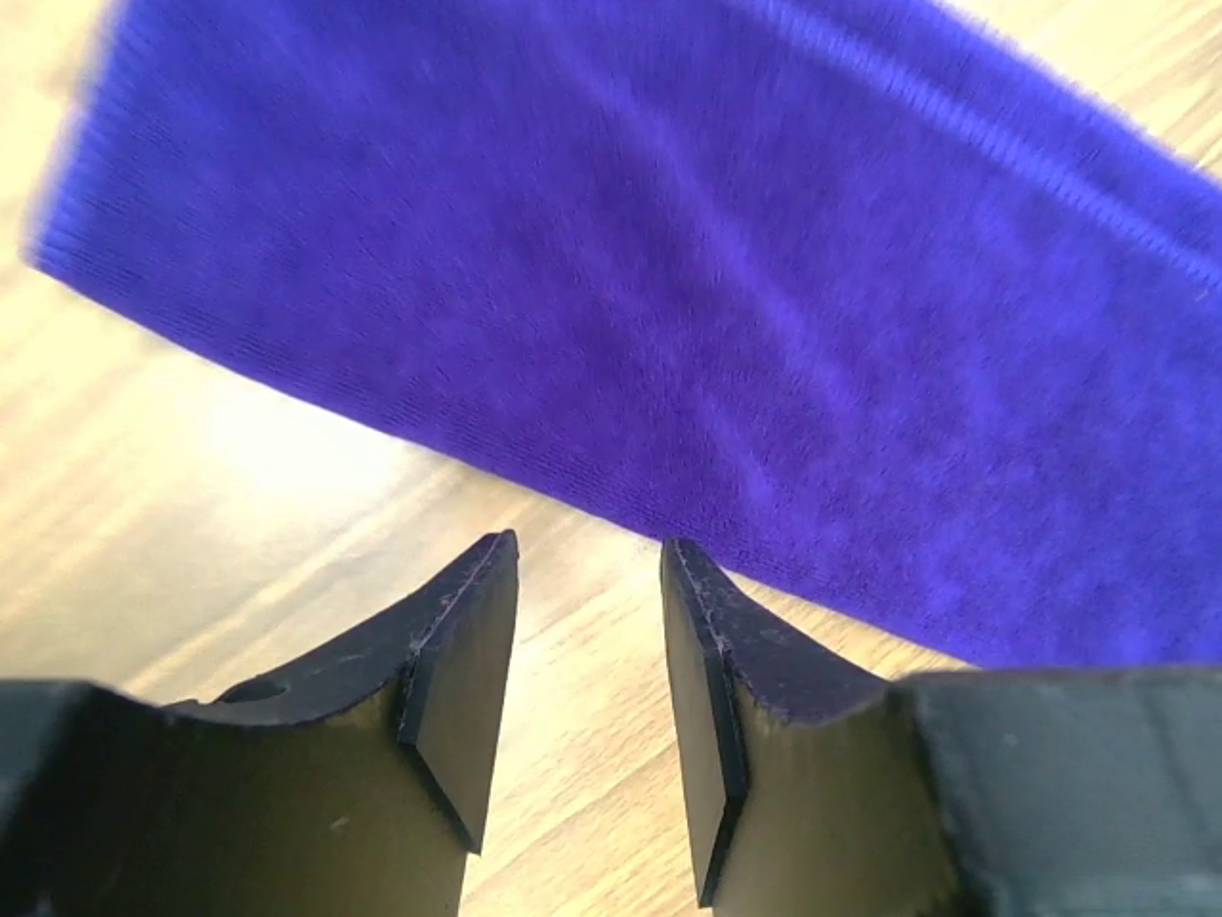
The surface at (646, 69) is 0cm above the table.
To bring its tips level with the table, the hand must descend 6cm.
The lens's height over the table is 20cm.
